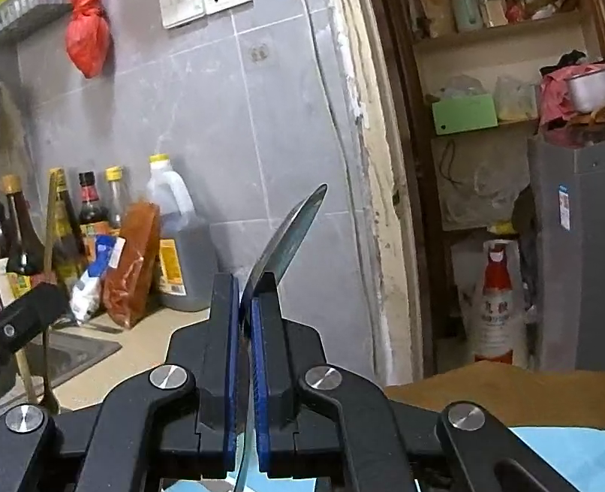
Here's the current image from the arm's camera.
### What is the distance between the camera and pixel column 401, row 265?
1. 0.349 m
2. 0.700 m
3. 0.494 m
2.

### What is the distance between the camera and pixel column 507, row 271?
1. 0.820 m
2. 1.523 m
2.

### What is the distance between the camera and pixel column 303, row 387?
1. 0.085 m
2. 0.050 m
1.

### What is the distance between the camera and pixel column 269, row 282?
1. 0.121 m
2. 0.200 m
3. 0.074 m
1.

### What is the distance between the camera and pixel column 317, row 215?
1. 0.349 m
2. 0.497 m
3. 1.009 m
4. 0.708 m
4.

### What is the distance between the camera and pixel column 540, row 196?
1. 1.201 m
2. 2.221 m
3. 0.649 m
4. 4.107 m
1.

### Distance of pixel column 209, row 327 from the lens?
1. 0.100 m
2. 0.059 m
1.

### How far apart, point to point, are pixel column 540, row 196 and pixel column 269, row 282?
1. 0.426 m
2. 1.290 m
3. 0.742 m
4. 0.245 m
2.

